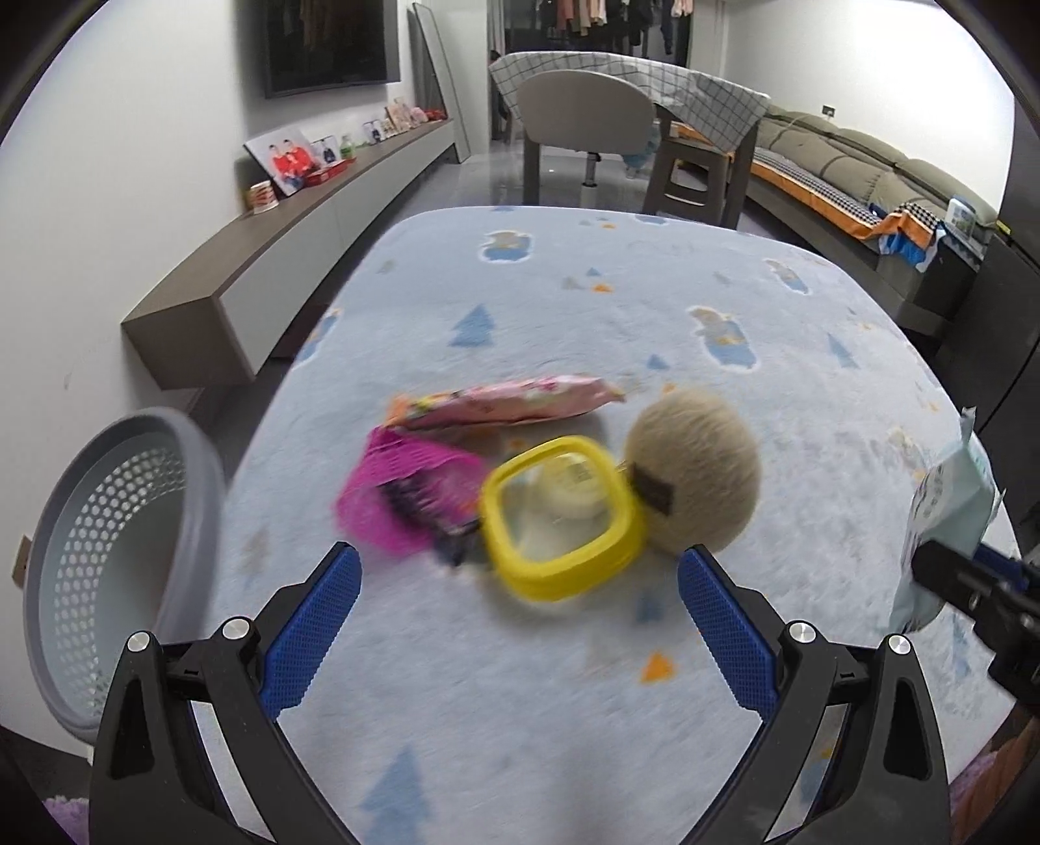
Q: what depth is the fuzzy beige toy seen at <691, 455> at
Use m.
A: 0.138 m
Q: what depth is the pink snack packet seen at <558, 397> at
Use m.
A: 0.209 m
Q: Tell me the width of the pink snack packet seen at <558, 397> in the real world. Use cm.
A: 2.2 cm
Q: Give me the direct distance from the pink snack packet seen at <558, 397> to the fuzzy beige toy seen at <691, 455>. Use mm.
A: 87 mm
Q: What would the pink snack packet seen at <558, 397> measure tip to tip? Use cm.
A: 12.4 cm
